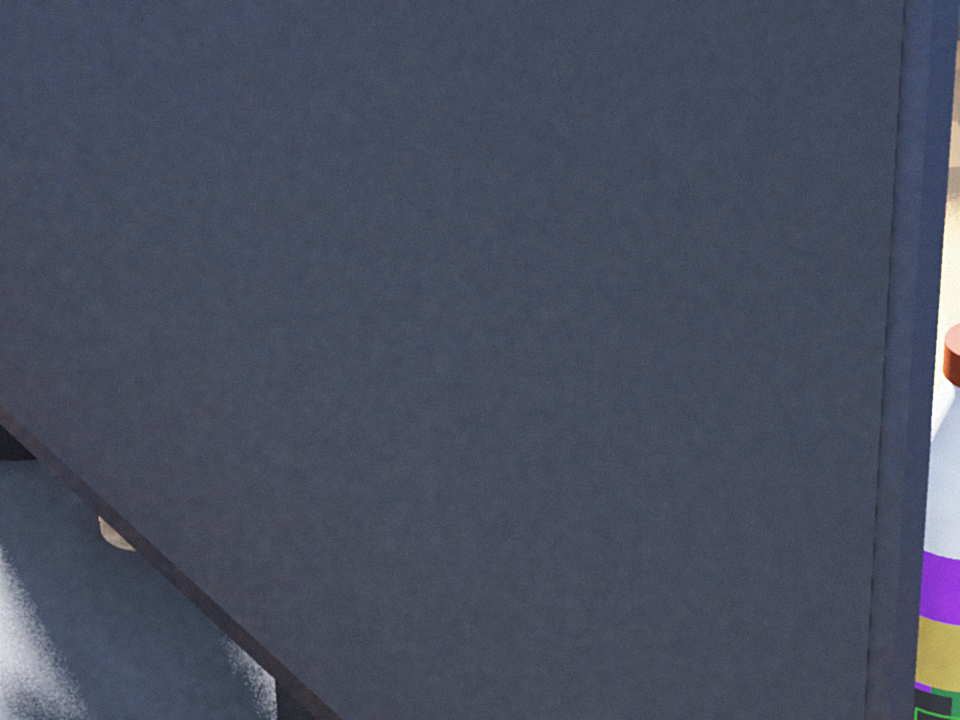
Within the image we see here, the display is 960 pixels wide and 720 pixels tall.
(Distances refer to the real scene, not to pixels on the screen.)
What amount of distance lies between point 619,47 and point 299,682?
35.9 cm

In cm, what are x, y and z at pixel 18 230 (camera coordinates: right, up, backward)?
(-17.3, 4.9, -118.8)

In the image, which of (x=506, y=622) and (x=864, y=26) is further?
(x=506, y=622)

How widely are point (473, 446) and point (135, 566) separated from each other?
16.19 inches

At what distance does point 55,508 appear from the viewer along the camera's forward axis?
1.360 metres

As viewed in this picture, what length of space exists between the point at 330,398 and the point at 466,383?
0.295 feet

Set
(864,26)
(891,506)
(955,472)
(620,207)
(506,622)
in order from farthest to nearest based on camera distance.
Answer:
(955,472), (506,622), (620,207), (891,506), (864,26)

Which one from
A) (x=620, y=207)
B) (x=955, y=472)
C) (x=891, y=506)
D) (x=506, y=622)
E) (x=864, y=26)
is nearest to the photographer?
(x=864, y=26)

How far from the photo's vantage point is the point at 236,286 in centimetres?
104.3

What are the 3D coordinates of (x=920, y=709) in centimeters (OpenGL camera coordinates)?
(16.2, -12.9, -116.5)

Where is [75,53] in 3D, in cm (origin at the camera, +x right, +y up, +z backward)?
(-14.0, 10.6, -109.6)

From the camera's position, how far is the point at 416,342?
94.9cm

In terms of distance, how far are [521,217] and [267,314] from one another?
0.576 ft

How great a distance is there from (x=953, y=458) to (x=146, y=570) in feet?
1.209

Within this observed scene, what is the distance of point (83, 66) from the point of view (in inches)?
43.06

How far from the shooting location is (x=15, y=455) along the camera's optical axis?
139.2cm

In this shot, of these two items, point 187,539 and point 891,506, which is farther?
point 187,539

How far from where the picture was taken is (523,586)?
0.938 meters

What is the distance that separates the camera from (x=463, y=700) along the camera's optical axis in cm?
99.4

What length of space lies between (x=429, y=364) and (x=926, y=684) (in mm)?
301

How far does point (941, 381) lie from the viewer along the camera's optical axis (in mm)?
1441

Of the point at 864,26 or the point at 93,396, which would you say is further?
the point at 93,396

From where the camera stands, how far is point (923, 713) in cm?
116.5
